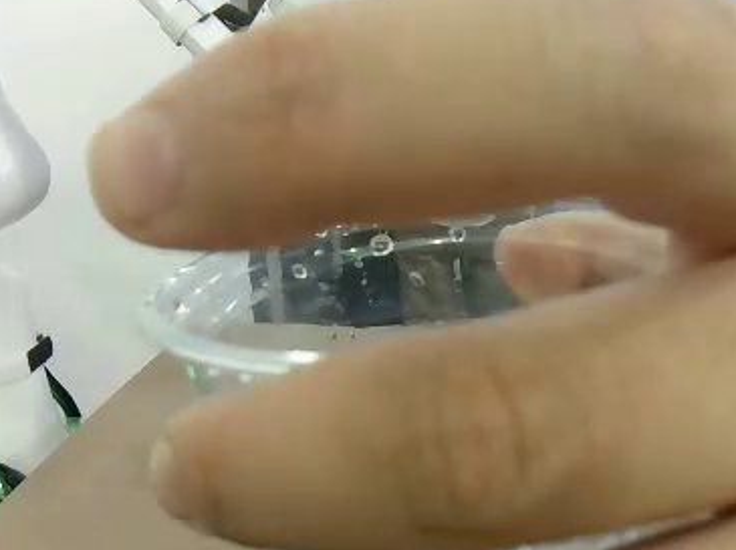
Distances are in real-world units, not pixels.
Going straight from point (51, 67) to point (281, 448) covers 1.93 m.
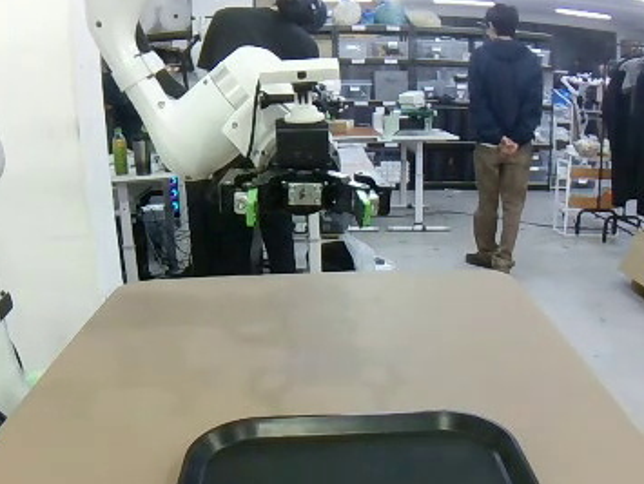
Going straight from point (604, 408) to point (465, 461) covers 0.16 m.
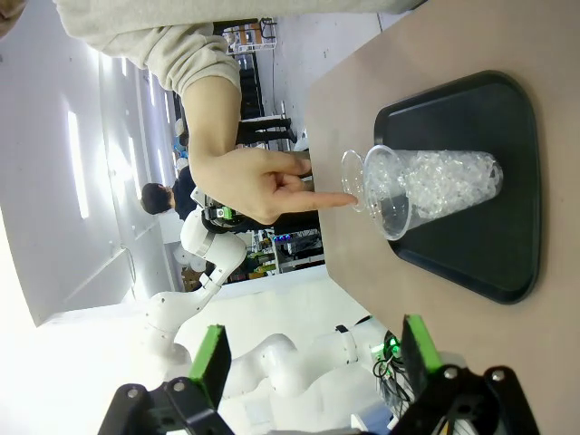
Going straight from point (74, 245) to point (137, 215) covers 1.61 m.
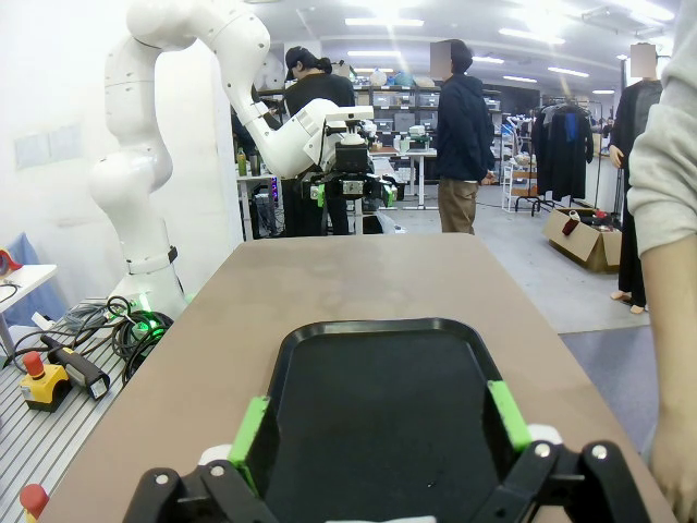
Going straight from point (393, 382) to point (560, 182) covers 3.98 m.
